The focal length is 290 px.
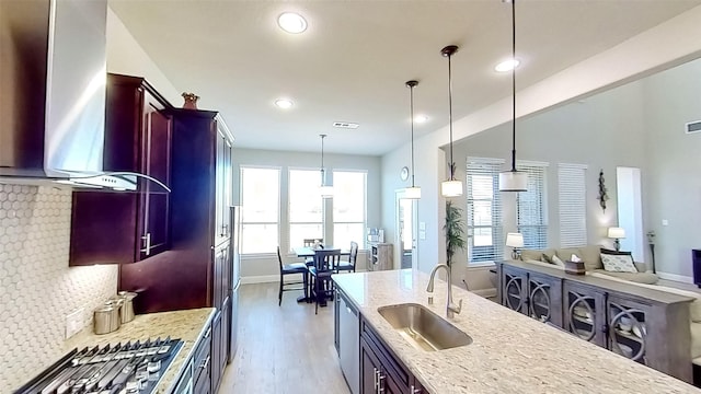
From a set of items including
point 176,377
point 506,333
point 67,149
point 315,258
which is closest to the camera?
point 67,149

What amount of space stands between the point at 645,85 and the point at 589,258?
5.15 metres

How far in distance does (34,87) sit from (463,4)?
2187 mm

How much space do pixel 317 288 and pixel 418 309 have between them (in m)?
3.01

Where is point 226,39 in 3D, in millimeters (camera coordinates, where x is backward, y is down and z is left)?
(-2297, -1244, 984)

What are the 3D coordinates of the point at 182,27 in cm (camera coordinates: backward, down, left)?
(-213, -124, 123)

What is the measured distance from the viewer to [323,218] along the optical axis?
7.04 meters

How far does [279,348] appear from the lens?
346 cm

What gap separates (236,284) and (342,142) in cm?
366

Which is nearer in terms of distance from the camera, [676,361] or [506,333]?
[506,333]

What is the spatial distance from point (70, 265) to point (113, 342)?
1.58 ft

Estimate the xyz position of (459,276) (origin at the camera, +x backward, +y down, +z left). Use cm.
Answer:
(-543, 149, -204)

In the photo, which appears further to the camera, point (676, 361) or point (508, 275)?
point (508, 275)

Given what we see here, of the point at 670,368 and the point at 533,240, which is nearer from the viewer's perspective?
the point at 670,368

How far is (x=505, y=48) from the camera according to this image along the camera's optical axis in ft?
8.05

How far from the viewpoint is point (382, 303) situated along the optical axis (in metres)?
2.24

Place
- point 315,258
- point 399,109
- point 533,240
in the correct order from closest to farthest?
point 399,109
point 315,258
point 533,240

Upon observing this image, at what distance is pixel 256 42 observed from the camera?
7.64 ft

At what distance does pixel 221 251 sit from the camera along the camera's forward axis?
252 centimetres

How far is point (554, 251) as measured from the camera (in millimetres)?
5359

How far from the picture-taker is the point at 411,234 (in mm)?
6008

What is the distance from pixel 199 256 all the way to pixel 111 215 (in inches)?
27.1

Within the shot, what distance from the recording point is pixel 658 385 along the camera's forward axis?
3.87 feet
